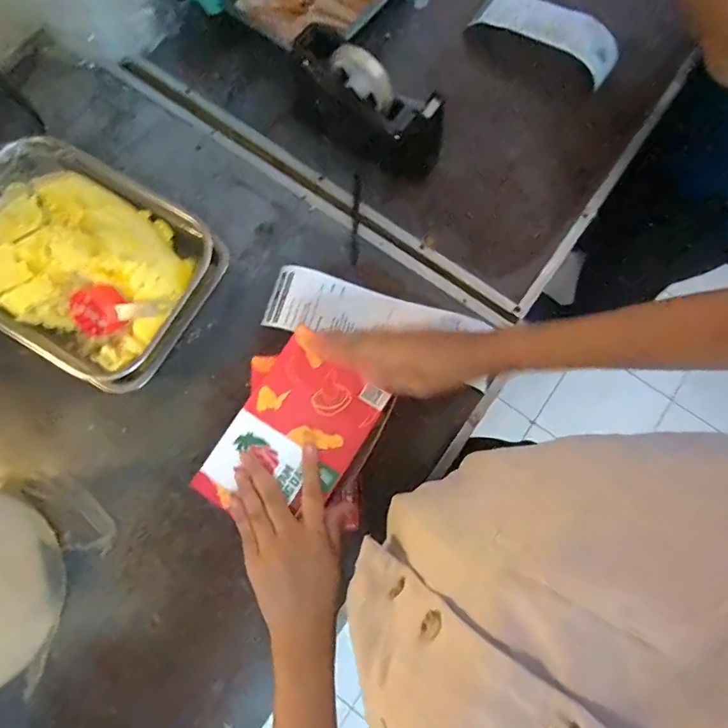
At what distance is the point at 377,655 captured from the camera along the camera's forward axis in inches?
9.78

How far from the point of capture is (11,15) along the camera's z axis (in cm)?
66.4

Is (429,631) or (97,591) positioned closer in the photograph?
(429,631)

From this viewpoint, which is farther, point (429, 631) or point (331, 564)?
point (331, 564)

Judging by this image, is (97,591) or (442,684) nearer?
(442,684)

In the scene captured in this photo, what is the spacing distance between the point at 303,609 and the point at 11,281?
0.47 meters

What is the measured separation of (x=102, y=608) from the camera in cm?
49.1

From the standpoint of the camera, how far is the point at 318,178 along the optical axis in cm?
59.4

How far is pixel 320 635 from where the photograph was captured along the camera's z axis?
341 mm

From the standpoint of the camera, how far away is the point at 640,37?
705 millimetres

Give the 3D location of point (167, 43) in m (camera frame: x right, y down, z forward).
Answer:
(-0.273, -0.445, 0.634)

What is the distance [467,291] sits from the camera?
0.56 metres

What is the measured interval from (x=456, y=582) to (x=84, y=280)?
0.51m

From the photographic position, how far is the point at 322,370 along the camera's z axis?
1.375 ft

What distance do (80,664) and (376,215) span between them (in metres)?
0.61

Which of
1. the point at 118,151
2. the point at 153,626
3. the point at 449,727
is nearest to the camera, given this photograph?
the point at 449,727

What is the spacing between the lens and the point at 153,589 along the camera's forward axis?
0.50 meters

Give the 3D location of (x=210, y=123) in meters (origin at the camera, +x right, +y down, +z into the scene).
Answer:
(-0.204, -0.321, 0.609)

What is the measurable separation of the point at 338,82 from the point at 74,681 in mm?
722

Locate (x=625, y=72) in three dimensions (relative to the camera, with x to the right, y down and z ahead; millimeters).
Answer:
(427, -477, 746)

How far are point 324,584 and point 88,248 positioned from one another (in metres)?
0.42

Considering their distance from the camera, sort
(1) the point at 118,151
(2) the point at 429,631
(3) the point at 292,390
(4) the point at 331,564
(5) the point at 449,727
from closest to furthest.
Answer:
(5) the point at 449,727, (2) the point at 429,631, (4) the point at 331,564, (3) the point at 292,390, (1) the point at 118,151

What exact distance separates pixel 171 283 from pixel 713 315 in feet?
1.65
